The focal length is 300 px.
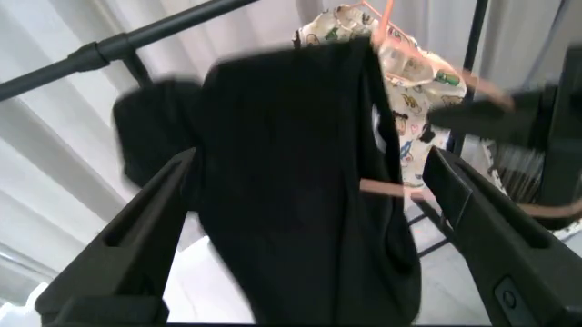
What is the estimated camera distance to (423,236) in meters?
1.29

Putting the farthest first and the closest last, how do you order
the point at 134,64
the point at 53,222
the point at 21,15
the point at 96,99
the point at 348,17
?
the point at 53,222
the point at 96,99
the point at 21,15
the point at 348,17
the point at 134,64

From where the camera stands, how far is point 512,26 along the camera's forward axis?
4.050 feet

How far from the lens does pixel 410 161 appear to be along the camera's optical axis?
65.2cm

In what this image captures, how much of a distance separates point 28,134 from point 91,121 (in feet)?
0.64

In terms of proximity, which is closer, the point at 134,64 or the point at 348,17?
the point at 134,64

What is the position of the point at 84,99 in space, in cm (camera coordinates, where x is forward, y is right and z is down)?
(93.2, -65.4, -22.1)

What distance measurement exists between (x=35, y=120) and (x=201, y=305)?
0.98m

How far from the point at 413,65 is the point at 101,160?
43.33 inches

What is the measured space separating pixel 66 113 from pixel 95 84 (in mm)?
145

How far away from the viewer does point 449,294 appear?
3.636 feet

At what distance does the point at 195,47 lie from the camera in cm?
93.3

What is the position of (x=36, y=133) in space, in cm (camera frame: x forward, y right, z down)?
(95.8, -82.9, -11.6)

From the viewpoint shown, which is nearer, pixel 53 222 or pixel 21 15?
pixel 21 15

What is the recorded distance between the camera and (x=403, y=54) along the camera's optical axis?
553mm

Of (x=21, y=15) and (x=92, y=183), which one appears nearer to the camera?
(x=21, y=15)

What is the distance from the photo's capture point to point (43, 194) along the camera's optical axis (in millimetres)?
1112

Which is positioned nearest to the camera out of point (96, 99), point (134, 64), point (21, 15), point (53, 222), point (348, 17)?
point (134, 64)

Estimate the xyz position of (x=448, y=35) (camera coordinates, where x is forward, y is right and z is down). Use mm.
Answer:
(1179, 658, -540)

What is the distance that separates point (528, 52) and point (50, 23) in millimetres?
1881

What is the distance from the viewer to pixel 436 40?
1174 millimetres

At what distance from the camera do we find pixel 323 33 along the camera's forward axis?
0.63m

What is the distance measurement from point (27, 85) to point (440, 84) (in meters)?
0.66
